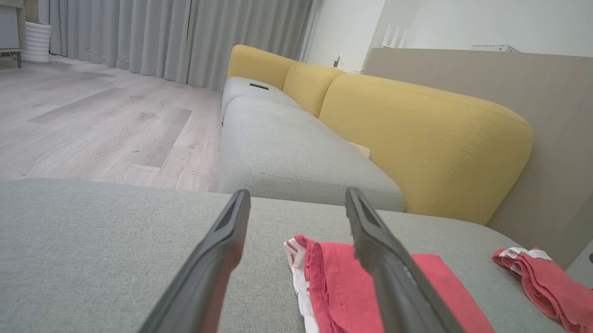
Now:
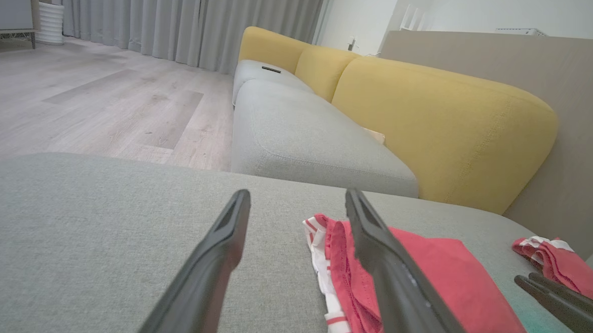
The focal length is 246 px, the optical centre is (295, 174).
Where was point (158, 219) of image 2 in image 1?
[139, 245]
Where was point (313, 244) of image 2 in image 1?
[294, 265]
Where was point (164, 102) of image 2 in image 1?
[152, 120]
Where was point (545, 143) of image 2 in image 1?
[522, 154]
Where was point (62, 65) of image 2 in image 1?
[48, 84]
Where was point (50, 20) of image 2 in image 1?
[37, 39]
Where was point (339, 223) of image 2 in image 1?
[317, 244]
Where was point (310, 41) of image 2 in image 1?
[297, 58]
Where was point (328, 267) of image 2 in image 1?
[307, 289]
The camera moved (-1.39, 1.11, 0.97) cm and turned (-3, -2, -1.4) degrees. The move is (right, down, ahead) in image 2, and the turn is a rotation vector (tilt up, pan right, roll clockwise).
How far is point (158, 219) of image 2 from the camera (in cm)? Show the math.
Same point in image 1: (139, 245)
Lens distortion: small
With the camera's turn undone = (139, 245) rotated by (3, 2, 1.4) degrees = (151, 226)
Disparity in x = 151 - 158 = -7 px, too small to triangulate
Estimated depth ≈ 26.7 cm
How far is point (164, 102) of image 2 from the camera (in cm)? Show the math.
Same point in image 1: (152, 120)
Lens distortion: small
With the camera's turn undone = (152, 120) rotated by (3, 2, 1.4) degrees = (163, 104)
Disparity in y = 104 - 102 = 2 px, too small to triangulate
Estimated depth ≈ 172.8 cm
